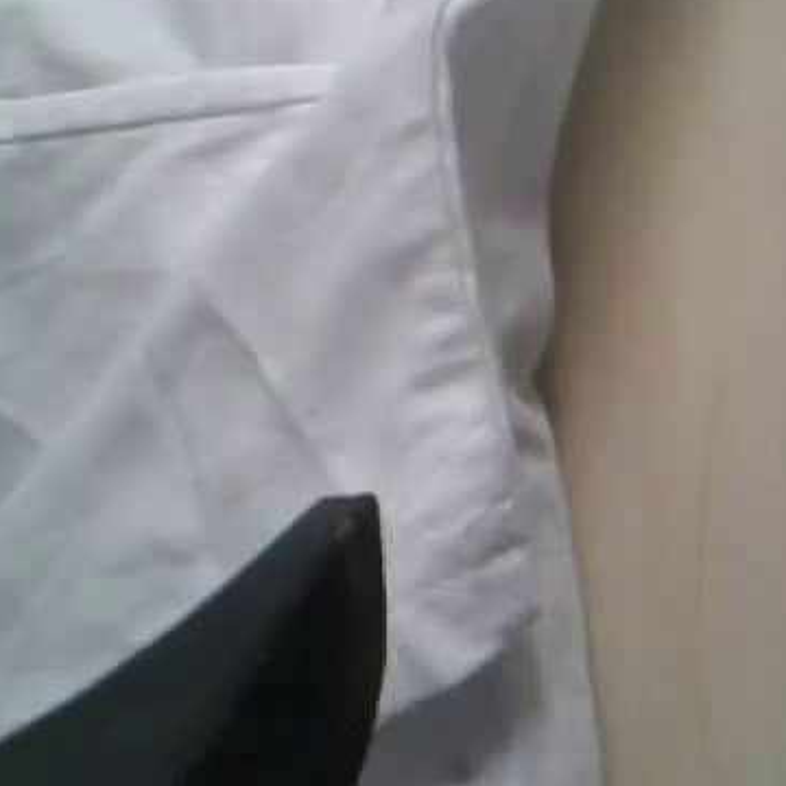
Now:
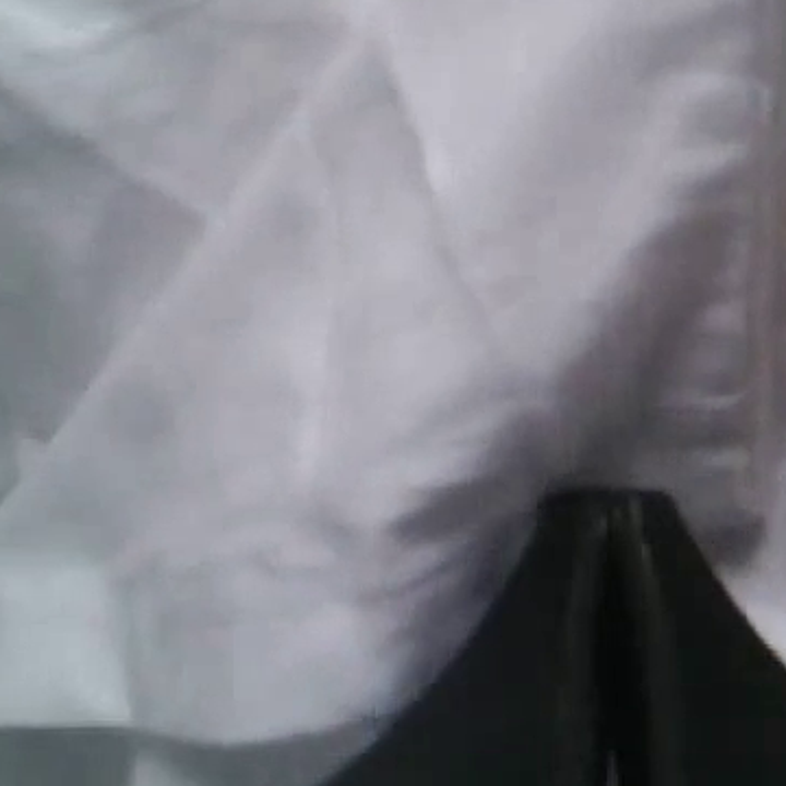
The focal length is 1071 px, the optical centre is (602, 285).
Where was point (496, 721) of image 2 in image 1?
on the gripper
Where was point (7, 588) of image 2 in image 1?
out of view
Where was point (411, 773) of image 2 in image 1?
on the gripper
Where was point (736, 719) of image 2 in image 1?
on the gripper
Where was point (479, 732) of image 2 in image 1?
on the gripper
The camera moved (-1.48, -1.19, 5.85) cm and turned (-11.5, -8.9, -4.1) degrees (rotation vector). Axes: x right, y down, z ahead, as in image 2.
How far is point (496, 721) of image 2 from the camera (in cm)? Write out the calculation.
Match in image 1: it moves with the camera, so can't triangulate
Depth by eye ≈ 7.3 cm
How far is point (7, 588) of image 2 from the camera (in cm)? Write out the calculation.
Match in image 1: out of view, so can't triangulate
Depth by eye ≈ 14.6 cm
